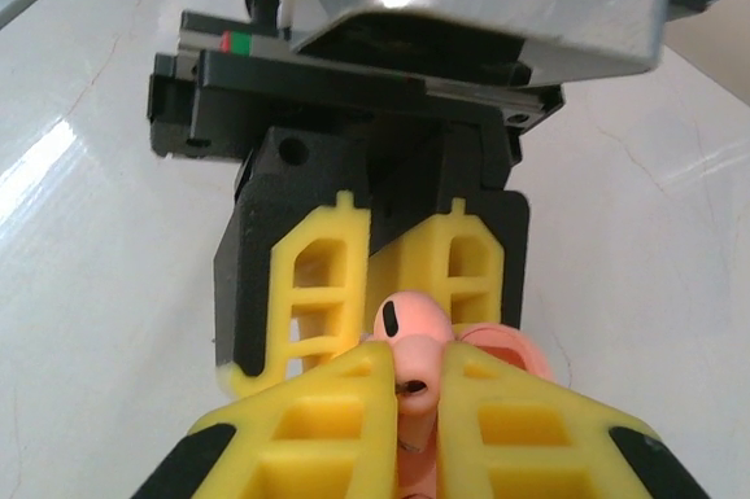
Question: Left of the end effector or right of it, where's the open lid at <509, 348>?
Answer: Right

